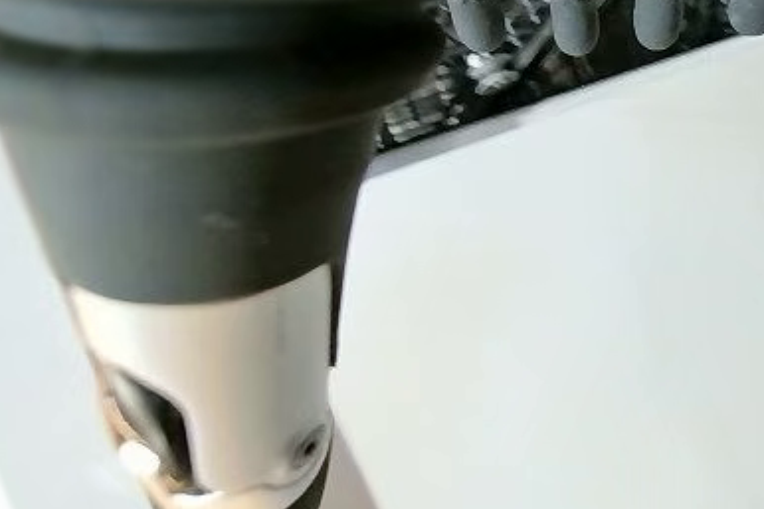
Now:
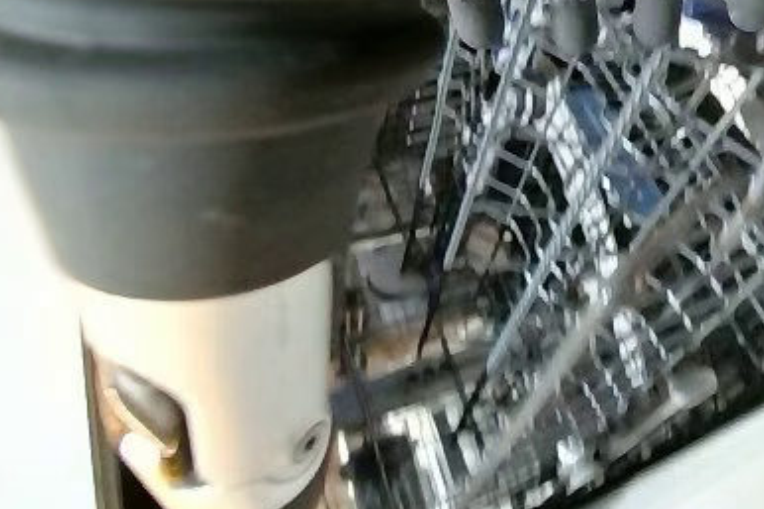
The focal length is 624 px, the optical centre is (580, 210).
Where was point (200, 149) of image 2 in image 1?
on the gripper
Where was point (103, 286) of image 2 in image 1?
on the gripper
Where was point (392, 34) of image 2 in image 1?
on the gripper
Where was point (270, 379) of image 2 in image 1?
on the gripper
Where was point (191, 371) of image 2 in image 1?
on the gripper
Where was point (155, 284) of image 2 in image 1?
on the gripper
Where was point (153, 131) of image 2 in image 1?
on the gripper
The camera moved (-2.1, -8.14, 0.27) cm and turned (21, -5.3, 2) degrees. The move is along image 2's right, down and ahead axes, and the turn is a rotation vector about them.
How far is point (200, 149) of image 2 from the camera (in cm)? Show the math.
Same point in image 1: it moves with the camera, so can't triangulate
Depth ≈ 5.5 cm
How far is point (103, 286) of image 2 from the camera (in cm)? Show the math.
Same point in image 1: it moves with the camera, so can't triangulate
Depth ≈ 6.3 cm
